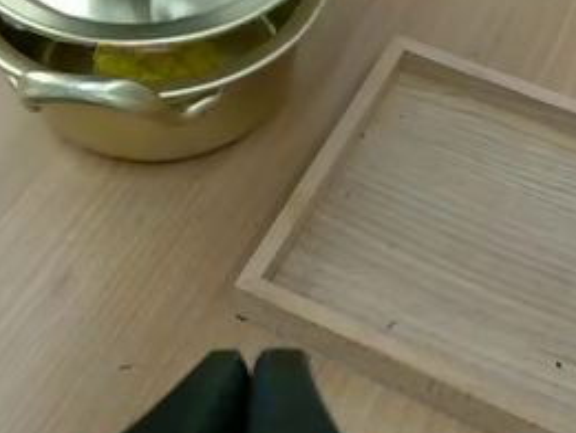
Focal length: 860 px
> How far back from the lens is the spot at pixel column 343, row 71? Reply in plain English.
Looks like 43.4 centimeters.
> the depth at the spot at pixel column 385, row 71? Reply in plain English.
Maybe 40.2 centimeters.
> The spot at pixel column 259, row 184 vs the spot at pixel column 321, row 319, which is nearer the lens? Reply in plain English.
Looks like the spot at pixel column 321, row 319.
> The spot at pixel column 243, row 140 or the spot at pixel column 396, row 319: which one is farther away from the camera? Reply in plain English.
The spot at pixel column 243, row 140 is the farther one.
